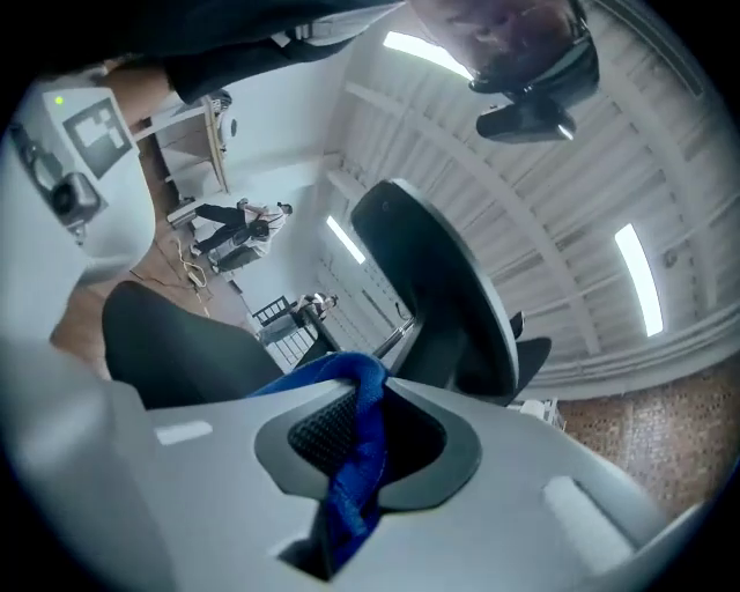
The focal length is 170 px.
Prompt: In this photo, does the point at <226, 382> lie less than 600 mm from the point the shot was taken from?
Response: yes

Prompt: What is the depth value of the point at <237, 385> in millimetres?
Response: Maybe 281 mm.

Prompt: Tell me how far into the scene the point at <345, 438> sits, measured from the camera. (Unit: millimetres)
Response: The depth is 86 mm.

Prompt: Of the point at <331, 392> and the point at <482, 215>, which is a longer way from the camera?
Response: Probably the point at <482, 215>.

